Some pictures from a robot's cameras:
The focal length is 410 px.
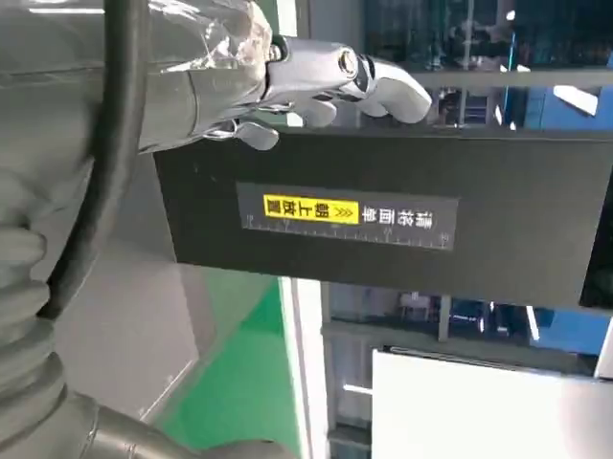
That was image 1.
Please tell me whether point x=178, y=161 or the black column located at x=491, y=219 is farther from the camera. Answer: point x=178, y=161
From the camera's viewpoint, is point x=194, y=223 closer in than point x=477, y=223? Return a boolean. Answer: False
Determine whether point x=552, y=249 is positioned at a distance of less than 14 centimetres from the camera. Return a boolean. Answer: False
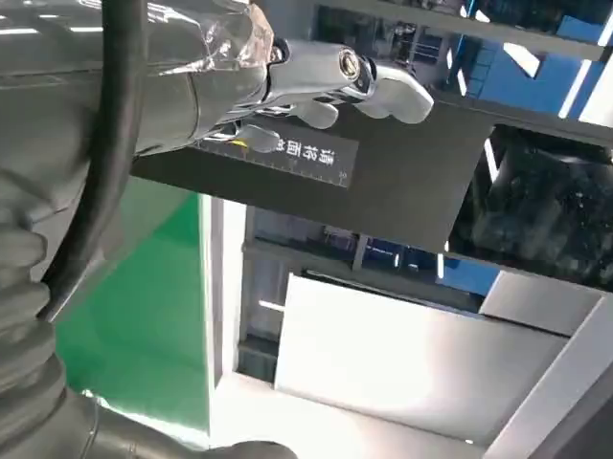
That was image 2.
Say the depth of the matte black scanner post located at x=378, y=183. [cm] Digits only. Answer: 39
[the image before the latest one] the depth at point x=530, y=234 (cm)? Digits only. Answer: 33
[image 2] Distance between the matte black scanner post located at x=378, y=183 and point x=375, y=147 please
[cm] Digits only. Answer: 4
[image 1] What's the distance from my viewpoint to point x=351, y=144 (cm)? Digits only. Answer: 36
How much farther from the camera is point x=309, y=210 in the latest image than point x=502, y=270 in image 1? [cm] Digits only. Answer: 8
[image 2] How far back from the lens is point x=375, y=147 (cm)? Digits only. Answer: 38
